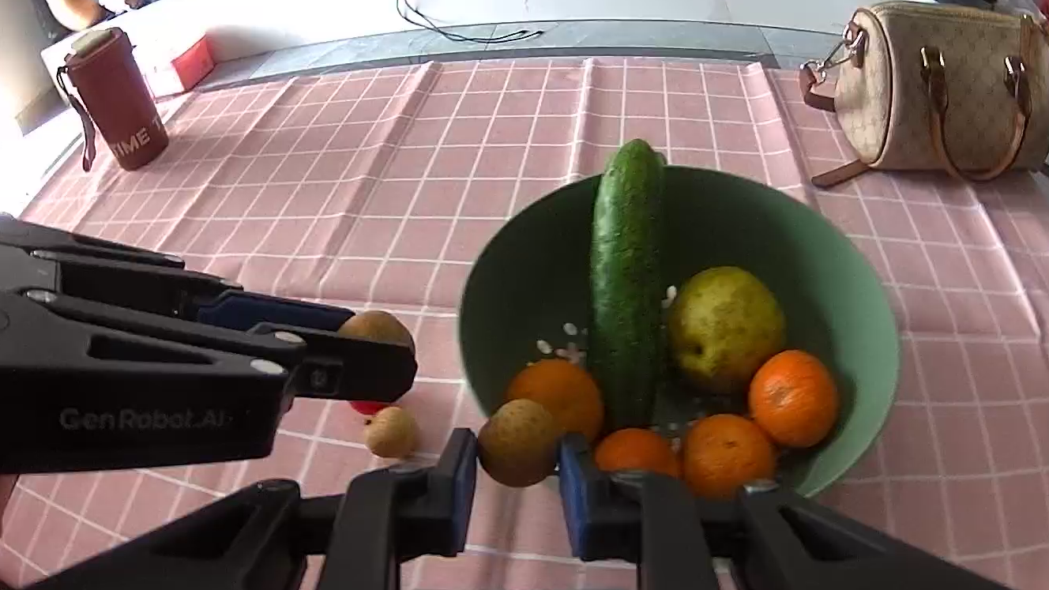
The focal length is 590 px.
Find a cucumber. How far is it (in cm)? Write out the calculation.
Pixel: (628, 277)
Endpoints: (590, 285), (668, 287)
Size in pixels = √((668 − 590)² + (287 − 285)²) = 78 px
Real size ≈ 3.7 cm
Distance from the camera = focal length × real size / size in pixels = 590 × 3.7 / 78 = 28.0 cm
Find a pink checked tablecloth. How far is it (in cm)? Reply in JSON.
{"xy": [338, 152], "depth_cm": 49.8}
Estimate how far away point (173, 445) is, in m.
0.078
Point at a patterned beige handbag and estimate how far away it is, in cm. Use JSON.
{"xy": [943, 85], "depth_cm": 33.5}
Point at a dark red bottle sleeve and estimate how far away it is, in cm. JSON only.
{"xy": [122, 100], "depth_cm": 50.0}
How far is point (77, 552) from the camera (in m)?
0.263
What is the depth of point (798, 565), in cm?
6.2
